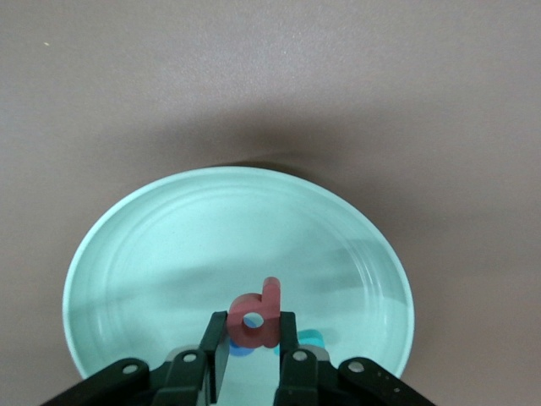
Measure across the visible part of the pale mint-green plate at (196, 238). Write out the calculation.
Actual size: about 17.5 cm
Opposite edges: (68, 272), (403, 270)
Size in pixels = sqrt((403 - 68)^2 + (272 - 270)^2) = 335 px
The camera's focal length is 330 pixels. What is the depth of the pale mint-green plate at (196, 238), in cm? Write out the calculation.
Distance = focal length * actual size / size in pixels = 330 * 17.5 / 335 = 17.2 cm
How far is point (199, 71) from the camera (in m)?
0.167
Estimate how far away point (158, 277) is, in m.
0.197
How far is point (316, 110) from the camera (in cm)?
17.3
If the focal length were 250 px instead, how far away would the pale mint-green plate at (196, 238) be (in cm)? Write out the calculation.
Distance = focal length * actual size / size in pixels = 250 * 17.5 / 335 = 13.1 cm
